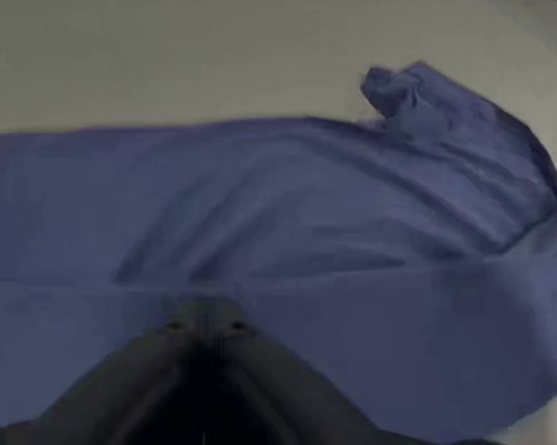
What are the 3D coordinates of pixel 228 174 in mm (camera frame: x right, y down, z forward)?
(-44, -42, 354)

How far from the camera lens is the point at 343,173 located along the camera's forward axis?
14.68 inches

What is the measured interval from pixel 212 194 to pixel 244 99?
0.164m

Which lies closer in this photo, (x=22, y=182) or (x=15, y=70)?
(x=22, y=182)

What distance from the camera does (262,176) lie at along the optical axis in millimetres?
358

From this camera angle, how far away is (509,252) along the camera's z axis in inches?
12.38

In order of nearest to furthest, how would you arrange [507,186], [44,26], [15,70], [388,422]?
[388,422], [507,186], [15,70], [44,26]

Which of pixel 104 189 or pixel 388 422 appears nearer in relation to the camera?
pixel 388 422

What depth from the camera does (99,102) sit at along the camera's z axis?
0.414 metres

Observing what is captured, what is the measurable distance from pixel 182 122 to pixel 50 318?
24.6 cm

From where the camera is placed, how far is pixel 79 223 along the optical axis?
0.993 ft

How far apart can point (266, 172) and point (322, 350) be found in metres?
0.170

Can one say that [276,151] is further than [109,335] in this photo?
Yes

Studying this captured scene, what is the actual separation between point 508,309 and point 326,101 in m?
0.307

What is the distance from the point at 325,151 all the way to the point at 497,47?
1.635ft

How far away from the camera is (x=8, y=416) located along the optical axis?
0.200m

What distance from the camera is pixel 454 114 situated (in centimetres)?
44.8

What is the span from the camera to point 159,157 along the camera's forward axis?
360mm

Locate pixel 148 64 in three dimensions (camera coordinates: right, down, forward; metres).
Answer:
(-0.168, -0.204, 0.478)

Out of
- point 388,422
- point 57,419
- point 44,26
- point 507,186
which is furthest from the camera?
point 44,26

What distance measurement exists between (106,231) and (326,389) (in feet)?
0.878

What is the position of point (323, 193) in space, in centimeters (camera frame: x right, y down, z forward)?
(4.0, -2.5, 35.5)

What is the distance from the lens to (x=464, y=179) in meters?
0.388
